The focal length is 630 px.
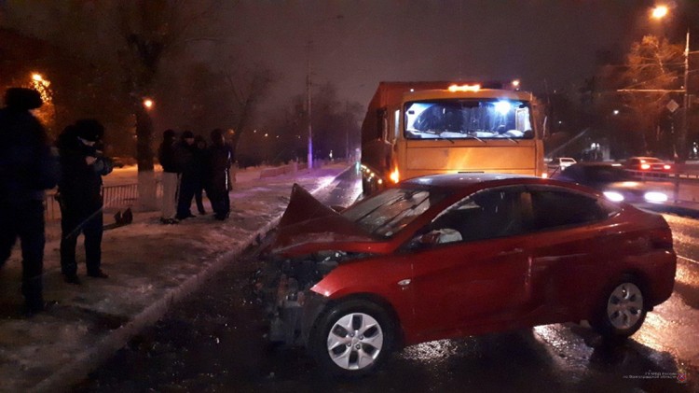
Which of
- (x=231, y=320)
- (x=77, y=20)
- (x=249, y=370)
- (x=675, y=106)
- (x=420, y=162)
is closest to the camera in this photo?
(x=249, y=370)

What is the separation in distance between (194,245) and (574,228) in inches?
262

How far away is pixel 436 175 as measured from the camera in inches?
276

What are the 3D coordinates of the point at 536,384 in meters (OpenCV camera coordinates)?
(1.45, 1.45, 4.89)

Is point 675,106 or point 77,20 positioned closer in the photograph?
point 77,20

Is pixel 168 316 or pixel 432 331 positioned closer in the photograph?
pixel 432 331

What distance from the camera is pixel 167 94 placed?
18781mm

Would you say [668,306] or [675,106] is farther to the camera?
[675,106]

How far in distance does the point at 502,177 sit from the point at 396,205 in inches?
42.3

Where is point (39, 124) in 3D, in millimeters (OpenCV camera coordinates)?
(-2773, -642, 5652)

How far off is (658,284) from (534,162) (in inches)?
192

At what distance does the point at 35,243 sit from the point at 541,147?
26.4 ft

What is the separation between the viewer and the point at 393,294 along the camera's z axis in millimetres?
5105

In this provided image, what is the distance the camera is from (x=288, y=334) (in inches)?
207

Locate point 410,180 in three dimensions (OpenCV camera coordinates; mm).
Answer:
(671, -174, 6941)

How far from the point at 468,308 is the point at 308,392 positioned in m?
1.53

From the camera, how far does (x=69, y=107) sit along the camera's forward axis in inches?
718

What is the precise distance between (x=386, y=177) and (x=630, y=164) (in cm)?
3588

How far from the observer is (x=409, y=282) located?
5141 millimetres

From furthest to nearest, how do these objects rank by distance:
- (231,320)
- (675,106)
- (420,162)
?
(675,106) → (420,162) → (231,320)

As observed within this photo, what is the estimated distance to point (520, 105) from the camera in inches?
435

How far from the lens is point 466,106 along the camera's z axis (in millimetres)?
11156

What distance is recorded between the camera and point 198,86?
32812 mm
